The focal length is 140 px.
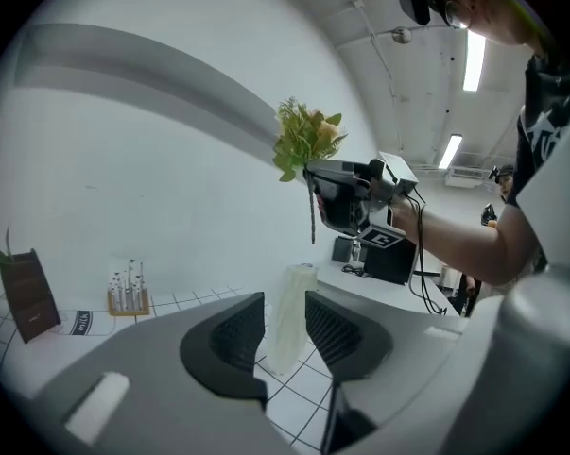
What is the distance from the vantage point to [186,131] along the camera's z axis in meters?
0.390

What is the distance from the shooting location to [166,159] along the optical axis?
36.5cm

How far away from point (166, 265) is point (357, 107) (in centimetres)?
232.6

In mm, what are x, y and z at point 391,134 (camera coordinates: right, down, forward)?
(2085, -1817, 2084)

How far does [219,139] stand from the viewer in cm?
48.7

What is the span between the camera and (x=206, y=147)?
456mm

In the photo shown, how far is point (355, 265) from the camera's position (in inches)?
46.12

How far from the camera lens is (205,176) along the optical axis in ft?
1.559

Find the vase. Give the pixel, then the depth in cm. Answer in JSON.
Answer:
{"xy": [290, 311], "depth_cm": 19.1}

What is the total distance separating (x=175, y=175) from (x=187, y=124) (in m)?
0.196

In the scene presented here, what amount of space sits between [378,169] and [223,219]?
540 mm

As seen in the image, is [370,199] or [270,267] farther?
[270,267]

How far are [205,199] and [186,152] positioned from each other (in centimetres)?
18.5

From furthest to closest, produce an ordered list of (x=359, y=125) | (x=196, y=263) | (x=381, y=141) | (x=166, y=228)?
1. (x=381, y=141)
2. (x=359, y=125)
3. (x=196, y=263)
4. (x=166, y=228)

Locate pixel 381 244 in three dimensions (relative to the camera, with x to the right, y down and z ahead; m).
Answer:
(0.157, 0.028, 0.205)

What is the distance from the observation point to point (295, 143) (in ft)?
0.802

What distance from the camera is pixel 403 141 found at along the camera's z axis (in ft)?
7.049

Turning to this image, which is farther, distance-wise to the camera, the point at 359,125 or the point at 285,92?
the point at 359,125
